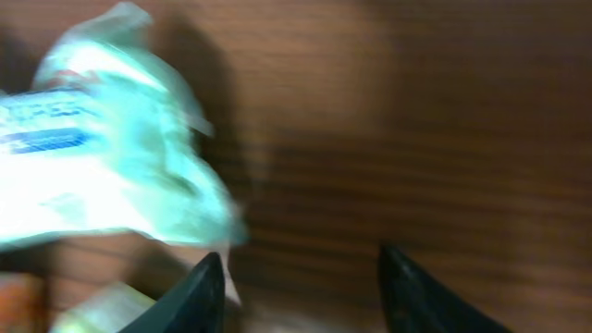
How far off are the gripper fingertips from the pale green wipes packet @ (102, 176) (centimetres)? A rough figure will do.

6 cm.

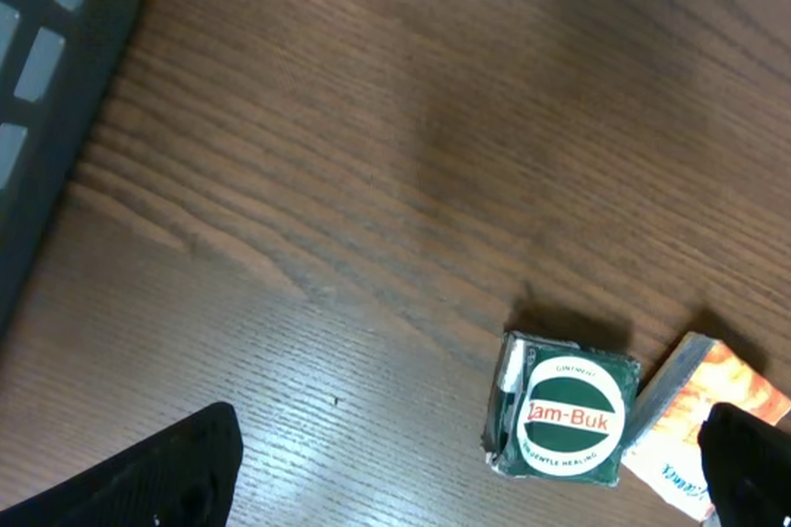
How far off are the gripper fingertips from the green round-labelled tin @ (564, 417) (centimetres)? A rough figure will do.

13 cm.

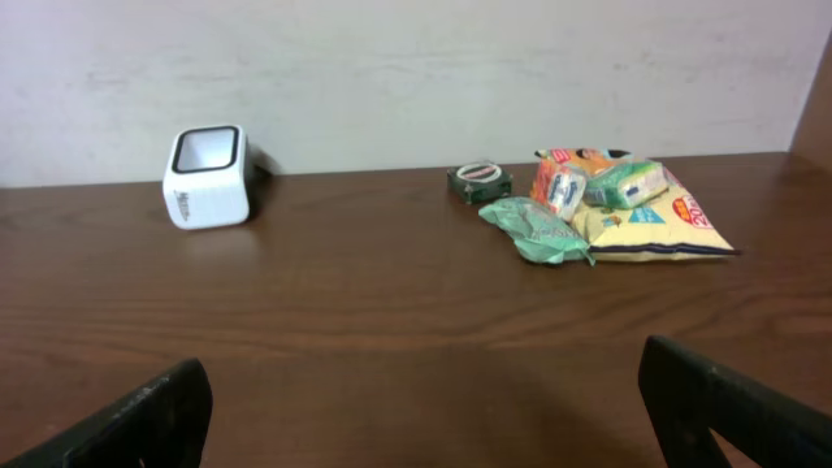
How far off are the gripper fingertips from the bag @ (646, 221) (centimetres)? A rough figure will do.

36 cm.

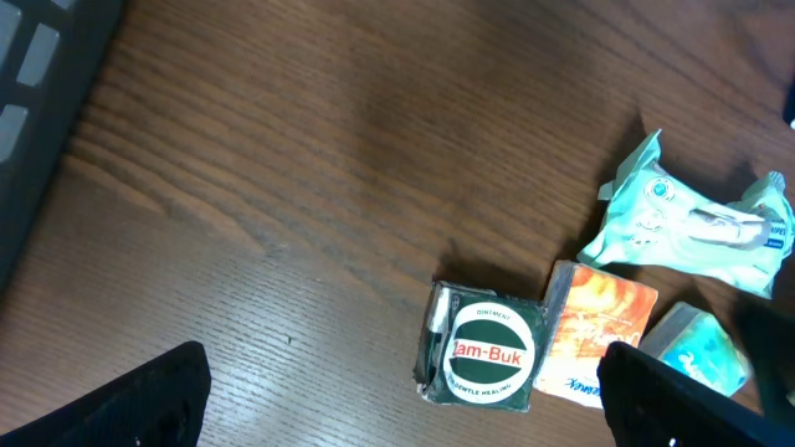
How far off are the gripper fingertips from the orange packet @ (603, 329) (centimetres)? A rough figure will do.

17 cm.

